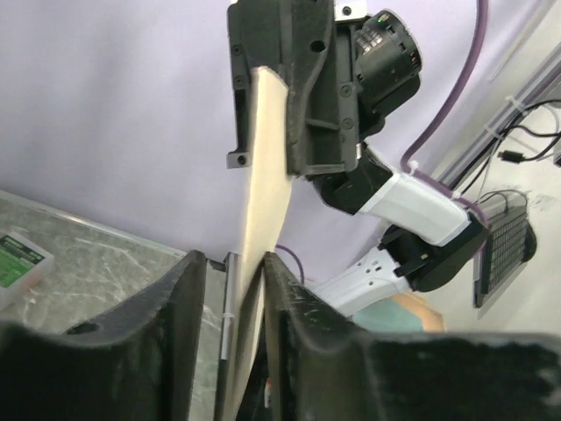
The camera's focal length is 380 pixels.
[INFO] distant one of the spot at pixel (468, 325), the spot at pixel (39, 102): the spot at pixel (468, 325)
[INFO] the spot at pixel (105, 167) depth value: 71.8 centimetres
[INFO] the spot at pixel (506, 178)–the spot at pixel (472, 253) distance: 63.6 centimetres
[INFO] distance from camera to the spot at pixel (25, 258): 56.4 centimetres
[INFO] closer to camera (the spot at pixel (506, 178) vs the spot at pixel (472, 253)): the spot at pixel (472, 253)
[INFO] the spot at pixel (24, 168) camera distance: 71.1 centimetres
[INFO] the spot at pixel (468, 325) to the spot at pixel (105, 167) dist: 129.8 centimetres
